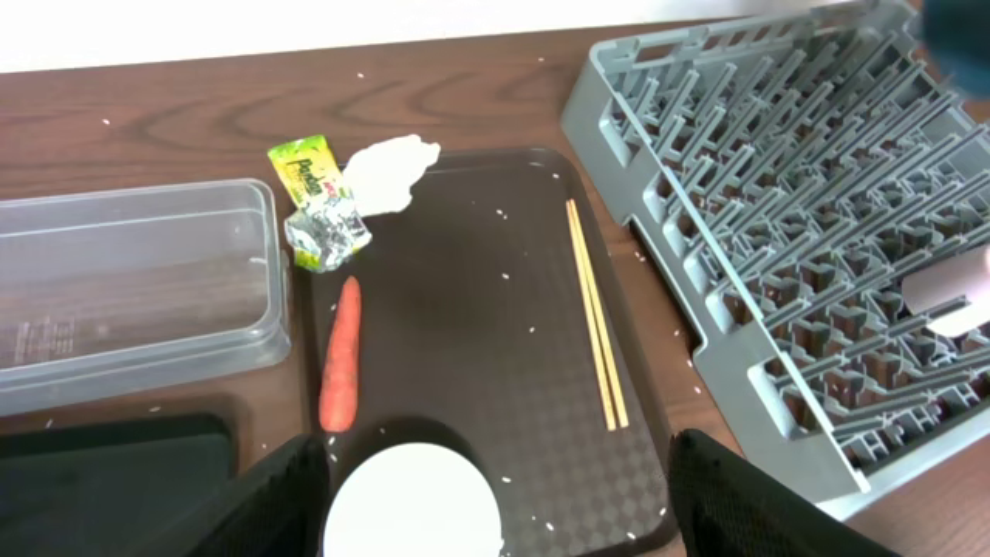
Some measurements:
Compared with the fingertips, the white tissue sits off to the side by 0.111 m to the left.
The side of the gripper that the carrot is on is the left.
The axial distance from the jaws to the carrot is 0.247 m.
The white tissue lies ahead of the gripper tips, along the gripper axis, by 0.428 m.
